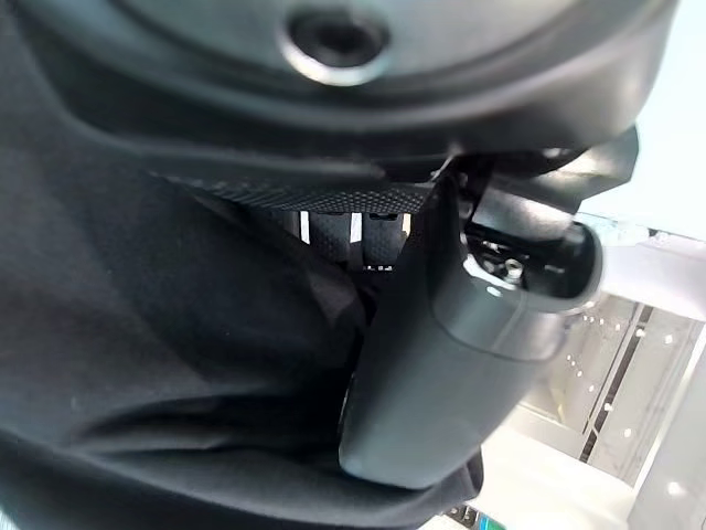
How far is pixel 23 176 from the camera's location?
71mm

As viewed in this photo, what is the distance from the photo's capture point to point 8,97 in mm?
67

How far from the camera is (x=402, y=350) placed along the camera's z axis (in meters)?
0.087

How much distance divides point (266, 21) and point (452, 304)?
5.6cm

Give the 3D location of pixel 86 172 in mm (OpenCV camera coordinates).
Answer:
(-66, -25, 78)

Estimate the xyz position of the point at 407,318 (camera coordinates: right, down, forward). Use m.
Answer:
(0.010, 0.010, 0.085)

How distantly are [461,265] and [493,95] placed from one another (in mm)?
30

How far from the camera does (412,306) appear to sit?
0.274 ft

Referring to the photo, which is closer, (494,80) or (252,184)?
(494,80)

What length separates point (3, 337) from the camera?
0.264ft

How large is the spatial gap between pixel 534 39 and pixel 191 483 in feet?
0.362

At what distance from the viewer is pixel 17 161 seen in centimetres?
7.0

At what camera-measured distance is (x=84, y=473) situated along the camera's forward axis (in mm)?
88

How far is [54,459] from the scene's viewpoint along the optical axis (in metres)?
0.087

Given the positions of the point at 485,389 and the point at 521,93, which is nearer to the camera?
the point at 521,93

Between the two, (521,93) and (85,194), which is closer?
(521,93)

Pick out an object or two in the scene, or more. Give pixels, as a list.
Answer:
- black cloth [143, 330]
